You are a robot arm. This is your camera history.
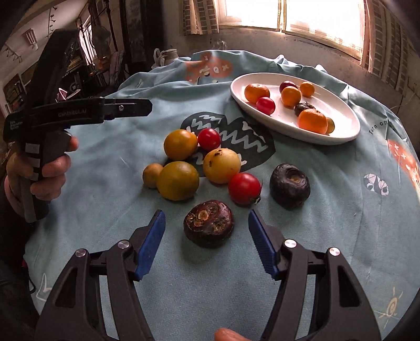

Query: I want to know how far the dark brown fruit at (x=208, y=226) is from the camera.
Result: 11.9 centimetres.
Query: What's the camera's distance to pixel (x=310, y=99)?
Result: 27.8 centimetres.
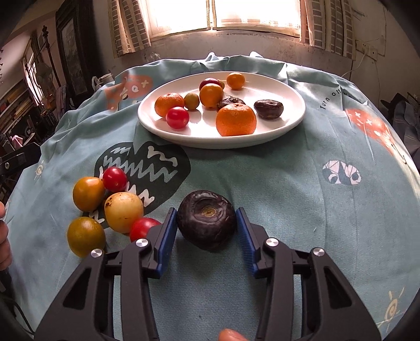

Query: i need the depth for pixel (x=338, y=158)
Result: 14.2 centimetres.
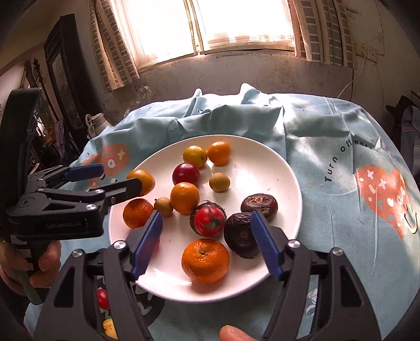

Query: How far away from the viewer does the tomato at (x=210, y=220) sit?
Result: 16.9 centimetres.
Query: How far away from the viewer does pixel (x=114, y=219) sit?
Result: 19.0 centimetres.
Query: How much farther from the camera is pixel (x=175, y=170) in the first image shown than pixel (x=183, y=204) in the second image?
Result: 2.9 centimetres.
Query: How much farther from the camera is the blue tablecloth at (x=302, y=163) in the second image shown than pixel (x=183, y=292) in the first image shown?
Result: 5.0 centimetres.
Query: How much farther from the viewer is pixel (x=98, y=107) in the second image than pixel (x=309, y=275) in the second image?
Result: 23.6 centimetres.
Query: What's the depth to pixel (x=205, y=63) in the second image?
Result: 32.7 centimetres.
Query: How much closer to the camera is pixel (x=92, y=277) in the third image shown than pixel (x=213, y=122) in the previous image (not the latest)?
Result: 16.1 centimetres.
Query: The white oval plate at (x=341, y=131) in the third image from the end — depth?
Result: 20.1 centimetres.
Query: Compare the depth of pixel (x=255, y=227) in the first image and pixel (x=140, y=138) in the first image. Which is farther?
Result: Pixel (x=140, y=138) in the first image.
